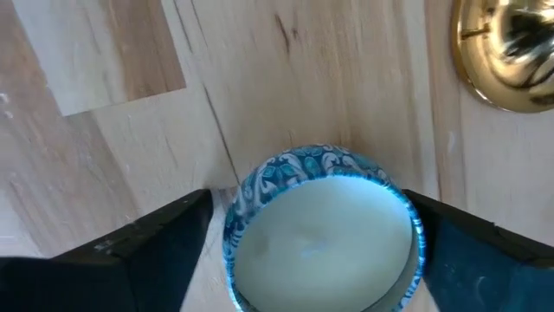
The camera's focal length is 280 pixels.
Give the lateral move that would center the gripper on the blue-patterned candle cup. -> right 0.3cm
Quick one: depth of the blue-patterned candle cup? -> 8.6cm
